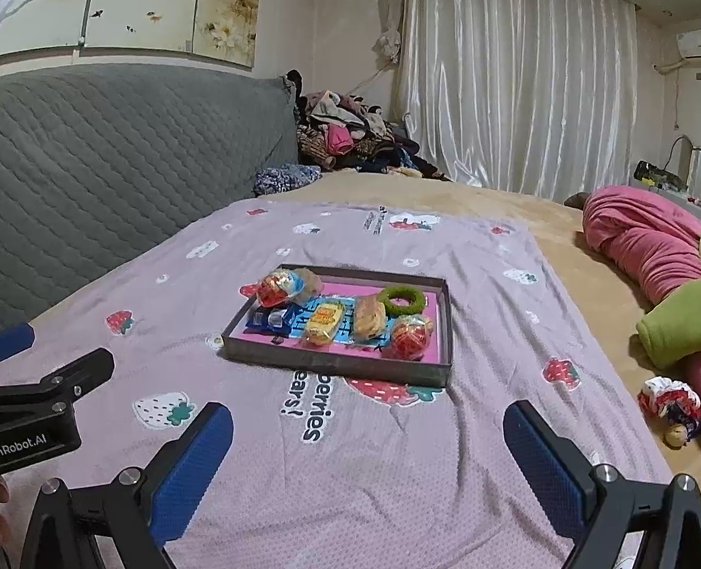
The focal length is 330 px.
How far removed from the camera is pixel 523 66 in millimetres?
2000

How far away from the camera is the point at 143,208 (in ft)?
2.64

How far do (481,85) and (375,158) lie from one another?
1206 mm

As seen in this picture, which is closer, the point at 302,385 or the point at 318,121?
the point at 302,385

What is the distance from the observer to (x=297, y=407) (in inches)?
13.78

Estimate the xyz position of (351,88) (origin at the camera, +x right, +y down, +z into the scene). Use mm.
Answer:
(-15, -1695, 2476)

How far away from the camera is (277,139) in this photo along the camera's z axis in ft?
5.14

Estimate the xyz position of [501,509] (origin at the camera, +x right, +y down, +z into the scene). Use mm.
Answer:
(130, 194, 214)

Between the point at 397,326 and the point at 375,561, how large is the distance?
28.1 cm

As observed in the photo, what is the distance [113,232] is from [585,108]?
3.28 meters

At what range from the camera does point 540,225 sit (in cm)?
102.6

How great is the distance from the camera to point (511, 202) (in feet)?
4.39

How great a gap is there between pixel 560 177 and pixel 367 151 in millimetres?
1773

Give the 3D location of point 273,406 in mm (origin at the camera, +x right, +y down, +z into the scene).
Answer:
(-89, 138, 351)

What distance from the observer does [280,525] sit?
213mm

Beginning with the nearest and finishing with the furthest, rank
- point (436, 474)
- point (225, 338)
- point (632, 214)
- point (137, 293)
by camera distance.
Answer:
point (436, 474) < point (225, 338) < point (137, 293) < point (632, 214)

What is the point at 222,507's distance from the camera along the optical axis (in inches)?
8.82

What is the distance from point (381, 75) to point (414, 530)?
2967 millimetres

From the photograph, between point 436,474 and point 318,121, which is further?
point 318,121

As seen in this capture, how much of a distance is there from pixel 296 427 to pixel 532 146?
2.85 metres

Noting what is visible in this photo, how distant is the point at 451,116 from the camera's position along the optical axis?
7.542 ft

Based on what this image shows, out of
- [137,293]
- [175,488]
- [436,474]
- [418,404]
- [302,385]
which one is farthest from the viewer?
[137,293]

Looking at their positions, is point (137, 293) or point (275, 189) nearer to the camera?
point (137, 293)
